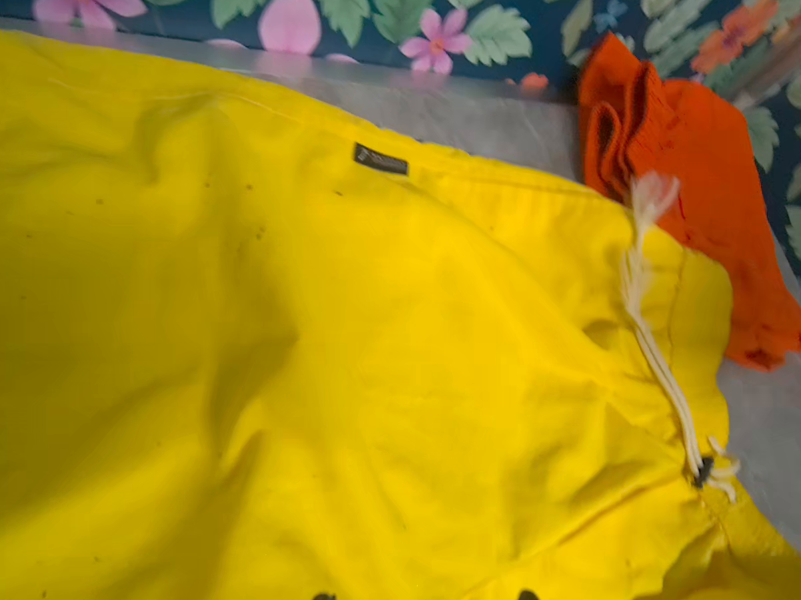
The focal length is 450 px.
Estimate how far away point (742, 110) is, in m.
0.606
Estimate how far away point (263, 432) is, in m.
0.213
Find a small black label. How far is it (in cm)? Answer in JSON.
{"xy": [375, 160], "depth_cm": 31.0}
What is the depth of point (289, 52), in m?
0.335
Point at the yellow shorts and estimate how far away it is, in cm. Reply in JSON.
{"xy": [224, 365], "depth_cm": 22.4}
